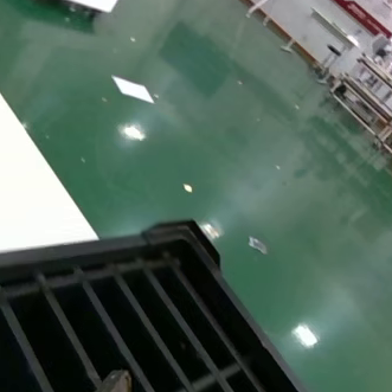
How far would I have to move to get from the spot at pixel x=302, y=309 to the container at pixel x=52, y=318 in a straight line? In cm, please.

My estimate is 200.0 cm.

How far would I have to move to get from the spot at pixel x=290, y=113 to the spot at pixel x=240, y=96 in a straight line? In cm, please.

My estimate is 84.7 cm.

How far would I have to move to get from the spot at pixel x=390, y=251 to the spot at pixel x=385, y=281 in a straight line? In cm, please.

My estimate is 56.1 cm.

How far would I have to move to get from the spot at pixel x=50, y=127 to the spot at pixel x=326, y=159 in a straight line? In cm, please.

My estimate is 291.5 cm.

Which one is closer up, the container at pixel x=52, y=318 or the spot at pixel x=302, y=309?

Closer: the container at pixel x=52, y=318

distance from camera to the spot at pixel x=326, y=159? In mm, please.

4376 mm, roughly.

